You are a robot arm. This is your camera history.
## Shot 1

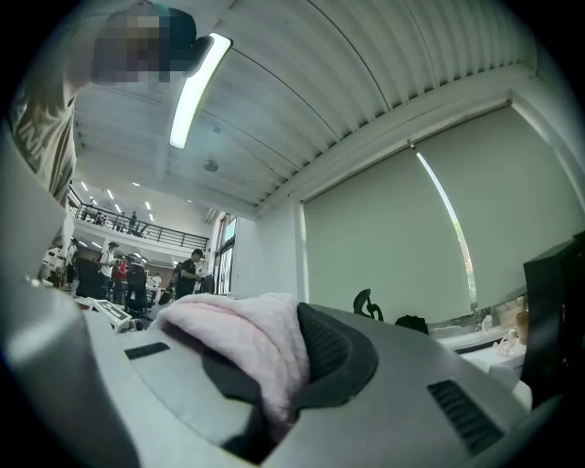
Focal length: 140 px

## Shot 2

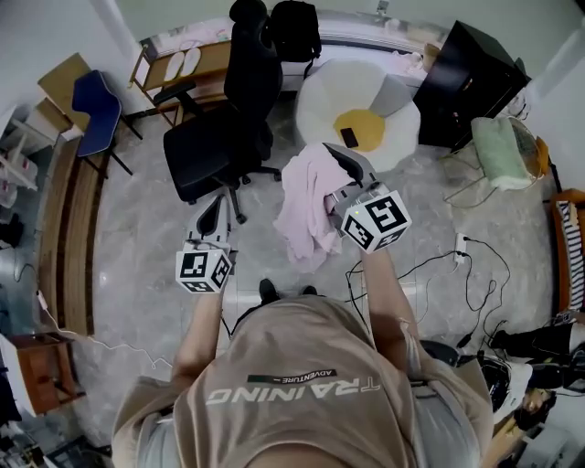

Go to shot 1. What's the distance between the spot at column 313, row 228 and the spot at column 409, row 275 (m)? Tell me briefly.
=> About 1.38 m.
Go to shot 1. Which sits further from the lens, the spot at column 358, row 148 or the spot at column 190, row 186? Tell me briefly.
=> the spot at column 190, row 186
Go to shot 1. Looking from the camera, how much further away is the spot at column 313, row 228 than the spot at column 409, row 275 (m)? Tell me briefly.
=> Looks like 1.03 m.
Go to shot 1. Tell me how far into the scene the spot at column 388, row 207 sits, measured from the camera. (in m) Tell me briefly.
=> The camera is 1.32 m from the spot at column 388, row 207.
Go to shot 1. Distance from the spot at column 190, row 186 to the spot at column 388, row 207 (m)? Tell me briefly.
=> The distance is about 3.18 m.
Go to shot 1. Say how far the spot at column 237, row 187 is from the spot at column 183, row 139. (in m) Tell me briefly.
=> approx 1.41 m
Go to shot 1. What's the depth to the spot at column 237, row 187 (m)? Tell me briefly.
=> It's about 2.46 m away.
